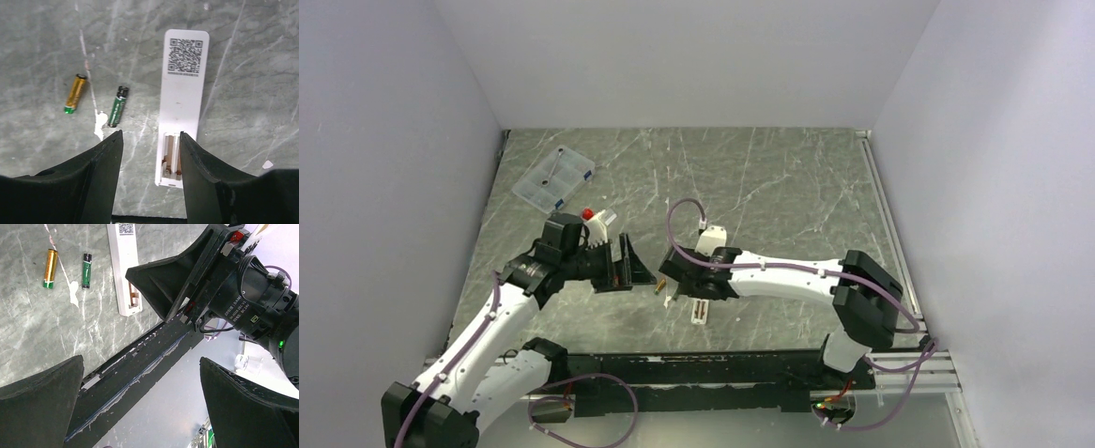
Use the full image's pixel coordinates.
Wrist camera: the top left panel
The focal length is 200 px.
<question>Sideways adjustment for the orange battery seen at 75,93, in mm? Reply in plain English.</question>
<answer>Lining my fingers up with the orange battery seen at 75,93 takes a sideways move of 77 millimeters left.</answer>
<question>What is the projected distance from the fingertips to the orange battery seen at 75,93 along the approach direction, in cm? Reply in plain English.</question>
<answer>To be level with the orange battery seen at 75,93, the gripper must still advance 6.1 centimeters.</answer>
